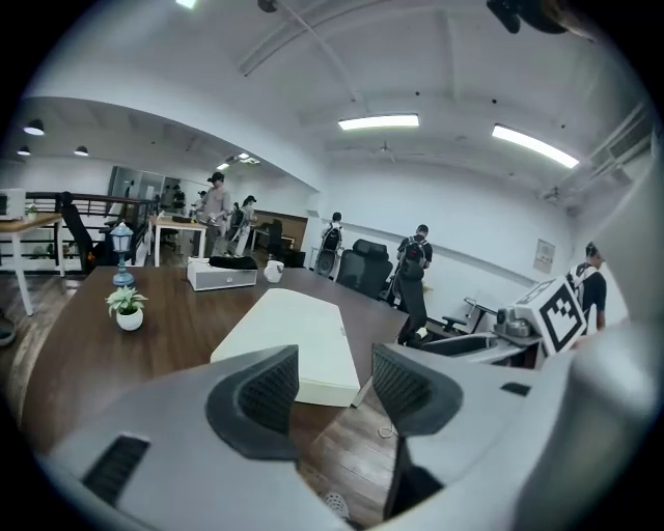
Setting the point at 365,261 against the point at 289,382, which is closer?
the point at 289,382

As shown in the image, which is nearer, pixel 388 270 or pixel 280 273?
pixel 280 273

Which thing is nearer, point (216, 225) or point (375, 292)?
point (375, 292)

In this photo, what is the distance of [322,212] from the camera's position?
12.175 feet

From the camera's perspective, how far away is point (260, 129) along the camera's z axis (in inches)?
79.54

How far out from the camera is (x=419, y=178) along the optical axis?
2.629 metres

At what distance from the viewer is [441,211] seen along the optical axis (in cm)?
247.5

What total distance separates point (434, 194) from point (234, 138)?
3.563 meters

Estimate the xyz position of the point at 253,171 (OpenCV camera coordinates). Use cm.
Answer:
(-287.5, -338.2, 469.9)

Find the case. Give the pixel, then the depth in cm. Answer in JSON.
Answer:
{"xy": [285, 337], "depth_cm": 28.8}

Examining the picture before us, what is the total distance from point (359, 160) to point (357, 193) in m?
0.869

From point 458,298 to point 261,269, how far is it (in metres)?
3.139

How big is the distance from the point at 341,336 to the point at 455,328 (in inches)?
128.53

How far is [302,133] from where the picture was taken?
2.669m

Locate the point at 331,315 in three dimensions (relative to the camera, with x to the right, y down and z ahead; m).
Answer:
(-0.009, 0.141, 0.434)

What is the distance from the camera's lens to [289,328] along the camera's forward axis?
12.67 inches

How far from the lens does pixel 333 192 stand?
3580 mm

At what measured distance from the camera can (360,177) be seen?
323.6 centimetres
